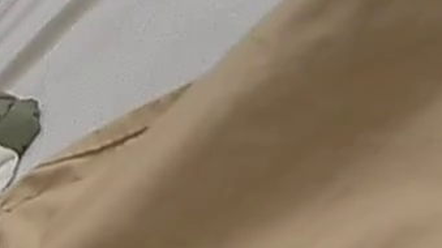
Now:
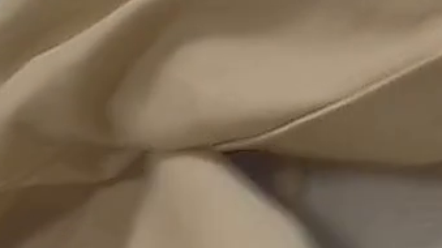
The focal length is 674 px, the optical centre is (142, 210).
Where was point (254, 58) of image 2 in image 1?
out of view
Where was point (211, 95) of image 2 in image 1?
out of view
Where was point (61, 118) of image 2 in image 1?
out of view
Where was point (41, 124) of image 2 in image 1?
out of view
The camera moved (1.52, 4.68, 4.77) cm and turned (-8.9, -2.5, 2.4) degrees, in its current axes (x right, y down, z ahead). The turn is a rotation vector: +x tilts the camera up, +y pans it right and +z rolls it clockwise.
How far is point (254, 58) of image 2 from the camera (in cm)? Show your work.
In image 1: out of view, so can't triangulate
Depth ≈ 13.5 cm
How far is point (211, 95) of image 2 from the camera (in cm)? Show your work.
In image 1: out of view, so can't triangulate
Depth ≈ 13.9 cm
